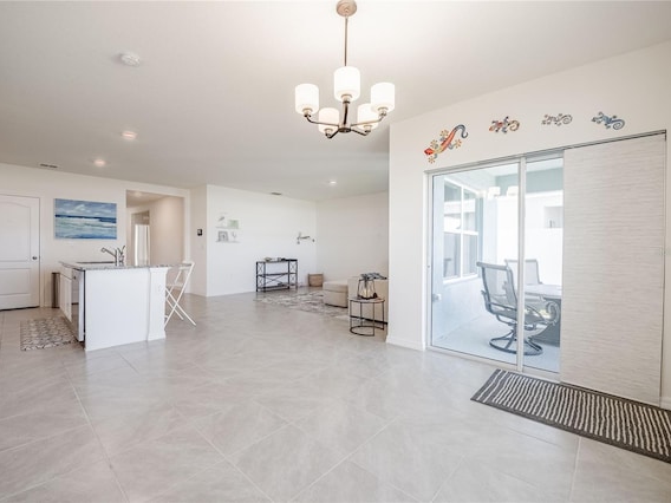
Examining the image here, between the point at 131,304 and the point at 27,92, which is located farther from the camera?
the point at 131,304

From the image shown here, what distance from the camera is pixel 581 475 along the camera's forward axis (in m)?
1.71

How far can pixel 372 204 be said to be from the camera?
8.75 m

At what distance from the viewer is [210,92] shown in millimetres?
3040

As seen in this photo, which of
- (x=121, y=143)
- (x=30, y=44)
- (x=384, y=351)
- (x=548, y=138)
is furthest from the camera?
(x=121, y=143)

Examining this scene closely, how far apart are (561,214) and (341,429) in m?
2.64

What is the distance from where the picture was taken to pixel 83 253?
6.18 m

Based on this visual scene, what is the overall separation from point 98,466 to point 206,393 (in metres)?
0.88

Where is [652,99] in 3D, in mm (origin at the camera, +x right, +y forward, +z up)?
(2342, 2490, 1125)

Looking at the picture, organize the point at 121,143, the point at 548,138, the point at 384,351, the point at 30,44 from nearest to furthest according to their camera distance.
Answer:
the point at 30,44, the point at 548,138, the point at 384,351, the point at 121,143

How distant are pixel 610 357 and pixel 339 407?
7.21 feet

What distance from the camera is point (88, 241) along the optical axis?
622 centimetres

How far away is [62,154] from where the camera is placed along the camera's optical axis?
478 cm

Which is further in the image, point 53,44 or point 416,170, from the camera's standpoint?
point 416,170

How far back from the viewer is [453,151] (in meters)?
3.42

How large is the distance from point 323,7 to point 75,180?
654 cm

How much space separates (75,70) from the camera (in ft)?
8.47

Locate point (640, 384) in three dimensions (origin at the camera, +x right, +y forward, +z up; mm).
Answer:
(2301, 2537, -1005)

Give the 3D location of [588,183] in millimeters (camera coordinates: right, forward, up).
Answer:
(2083, 2746, 561)

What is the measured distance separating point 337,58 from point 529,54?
1501 millimetres

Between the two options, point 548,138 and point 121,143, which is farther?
point 121,143

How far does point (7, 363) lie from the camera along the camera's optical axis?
2923 millimetres

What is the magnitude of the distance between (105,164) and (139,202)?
14.5 ft
